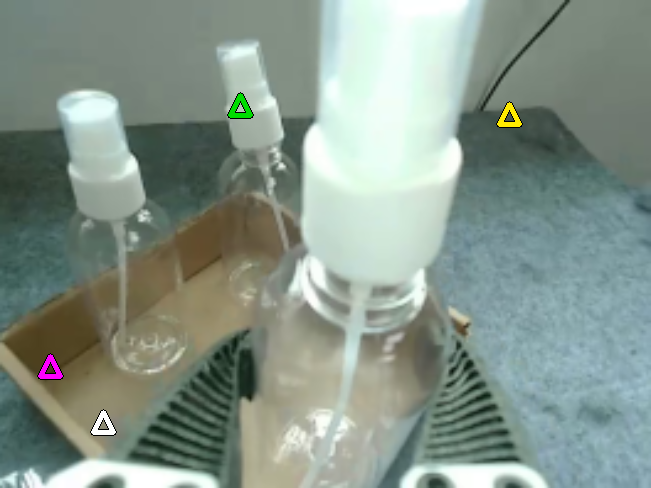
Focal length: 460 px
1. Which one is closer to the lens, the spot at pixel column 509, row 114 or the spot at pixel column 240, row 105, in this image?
The spot at pixel column 240, row 105
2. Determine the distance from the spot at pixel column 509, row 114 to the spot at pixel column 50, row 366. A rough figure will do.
466 millimeters
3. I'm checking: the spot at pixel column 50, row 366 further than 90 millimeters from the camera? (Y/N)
Y
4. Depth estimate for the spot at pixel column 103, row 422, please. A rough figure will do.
211 millimeters
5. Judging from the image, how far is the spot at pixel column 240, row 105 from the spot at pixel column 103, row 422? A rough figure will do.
156 millimeters
